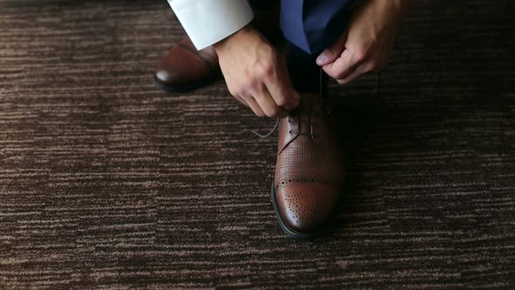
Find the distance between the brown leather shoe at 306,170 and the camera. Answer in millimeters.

It's roughly 1100 millimeters from the lens.

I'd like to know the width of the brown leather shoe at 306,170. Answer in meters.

The brown leather shoe at 306,170: about 0.090 meters.

